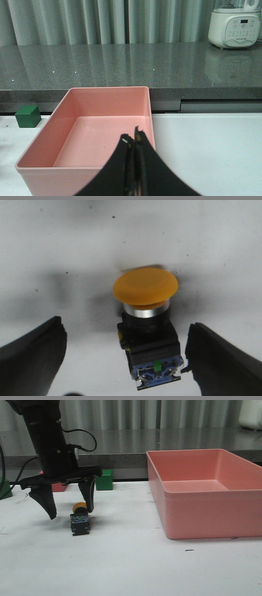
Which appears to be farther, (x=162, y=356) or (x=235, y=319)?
(x=235, y=319)

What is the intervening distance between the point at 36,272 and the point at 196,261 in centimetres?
10.1

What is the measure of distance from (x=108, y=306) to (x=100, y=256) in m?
0.035

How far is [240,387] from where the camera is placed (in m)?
0.071

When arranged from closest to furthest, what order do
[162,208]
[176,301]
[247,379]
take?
[247,379] < [162,208] < [176,301]

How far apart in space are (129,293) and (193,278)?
52 mm

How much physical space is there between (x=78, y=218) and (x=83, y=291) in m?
0.044

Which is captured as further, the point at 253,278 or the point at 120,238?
the point at 253,278

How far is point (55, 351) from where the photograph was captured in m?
0.096

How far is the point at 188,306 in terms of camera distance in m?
0.147

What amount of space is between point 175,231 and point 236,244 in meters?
0.043

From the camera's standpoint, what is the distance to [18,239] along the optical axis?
11.1 centimetres

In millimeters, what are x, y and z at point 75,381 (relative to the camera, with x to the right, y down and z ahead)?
(-43, 72, 156)

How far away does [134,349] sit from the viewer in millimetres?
119

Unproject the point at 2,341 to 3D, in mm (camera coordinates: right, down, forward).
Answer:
(-85, 35, 133)

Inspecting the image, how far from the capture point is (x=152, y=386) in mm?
137

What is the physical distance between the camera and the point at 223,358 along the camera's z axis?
0.079 m

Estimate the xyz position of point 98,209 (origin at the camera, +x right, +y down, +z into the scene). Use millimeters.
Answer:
(-18, -44, 112)

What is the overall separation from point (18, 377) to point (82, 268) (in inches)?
2.72

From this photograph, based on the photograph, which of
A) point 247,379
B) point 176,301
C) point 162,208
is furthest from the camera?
point 176,301

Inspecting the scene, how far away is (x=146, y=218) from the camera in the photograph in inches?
4.65

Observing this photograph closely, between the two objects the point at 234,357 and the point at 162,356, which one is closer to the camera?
the point at 234,357

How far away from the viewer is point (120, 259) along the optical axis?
4.93 inches
